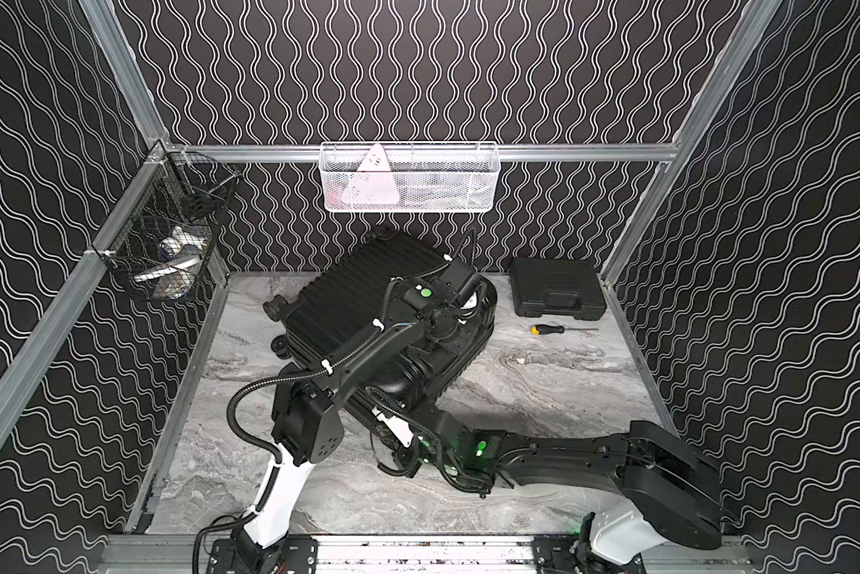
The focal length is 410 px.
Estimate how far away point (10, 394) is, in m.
0.539
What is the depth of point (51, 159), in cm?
64.9
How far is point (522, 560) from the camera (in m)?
0.770
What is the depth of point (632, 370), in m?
1.018
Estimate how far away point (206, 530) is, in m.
0.674
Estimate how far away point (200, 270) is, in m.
0.752
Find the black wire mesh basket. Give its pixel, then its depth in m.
(161, 245), 0.855 m
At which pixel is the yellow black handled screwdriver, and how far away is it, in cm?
(537, 329), 107.7 cm
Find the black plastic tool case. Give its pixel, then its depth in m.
(565, 287), 1.126 m
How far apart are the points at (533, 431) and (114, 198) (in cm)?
101.0
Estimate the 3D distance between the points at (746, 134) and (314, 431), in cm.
95.5
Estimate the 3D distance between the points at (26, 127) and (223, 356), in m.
0.597
